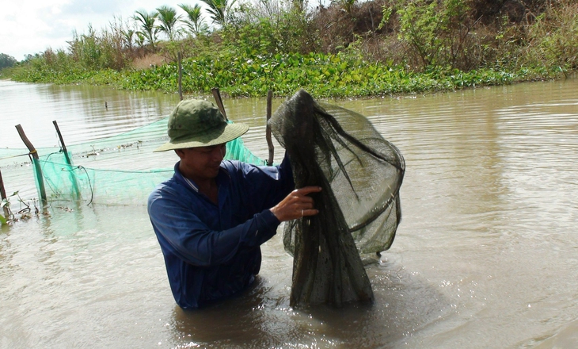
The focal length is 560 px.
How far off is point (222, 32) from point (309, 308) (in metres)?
20.9

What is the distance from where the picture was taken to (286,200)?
7.81ft

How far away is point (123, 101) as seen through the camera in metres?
17.8

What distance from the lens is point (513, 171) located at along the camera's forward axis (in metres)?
5.39

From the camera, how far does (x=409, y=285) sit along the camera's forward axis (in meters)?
3.17

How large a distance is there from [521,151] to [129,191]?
4.19 m

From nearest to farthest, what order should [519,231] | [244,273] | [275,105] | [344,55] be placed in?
1. [244,273]
2. [519,231]
3. [275,105]
4. [344,55]

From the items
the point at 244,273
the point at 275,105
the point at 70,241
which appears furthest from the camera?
the point at 275,105

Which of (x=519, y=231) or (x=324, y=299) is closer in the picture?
(x=324, y=299)

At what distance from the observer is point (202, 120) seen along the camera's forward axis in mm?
2516

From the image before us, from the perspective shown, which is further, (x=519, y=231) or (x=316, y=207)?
(x=519, y=231)

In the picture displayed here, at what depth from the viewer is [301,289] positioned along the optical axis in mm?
2822

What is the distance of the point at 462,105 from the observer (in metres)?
10.0

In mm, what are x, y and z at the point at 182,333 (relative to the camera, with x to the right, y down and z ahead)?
(-555, 828, 2920)

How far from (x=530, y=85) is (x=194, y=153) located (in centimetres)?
1127

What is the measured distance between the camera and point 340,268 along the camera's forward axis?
2.69 meters

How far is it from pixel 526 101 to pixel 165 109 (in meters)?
8.81

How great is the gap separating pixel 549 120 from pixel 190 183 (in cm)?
647

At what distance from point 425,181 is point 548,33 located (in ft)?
34.2

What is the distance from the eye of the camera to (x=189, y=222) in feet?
8.10

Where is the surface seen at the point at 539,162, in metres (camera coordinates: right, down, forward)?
(2.49, -0.11, 5.55)

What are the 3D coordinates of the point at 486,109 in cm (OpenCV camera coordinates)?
(324, -106, 920)

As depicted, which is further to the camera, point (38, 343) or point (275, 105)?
point (275, 105)
